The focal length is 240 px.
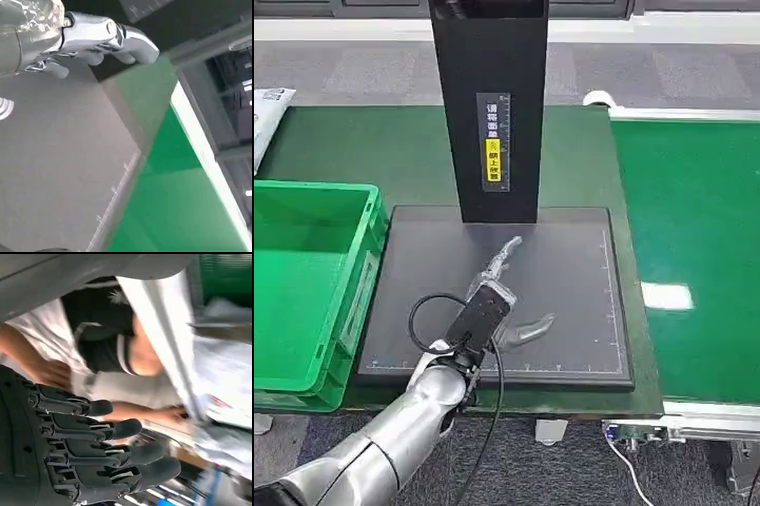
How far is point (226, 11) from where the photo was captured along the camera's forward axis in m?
0.26

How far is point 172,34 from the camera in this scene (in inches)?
11.30

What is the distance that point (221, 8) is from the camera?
0.26 m

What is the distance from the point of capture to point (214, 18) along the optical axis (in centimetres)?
26.4

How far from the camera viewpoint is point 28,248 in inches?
8.30

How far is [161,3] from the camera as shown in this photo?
272 mm
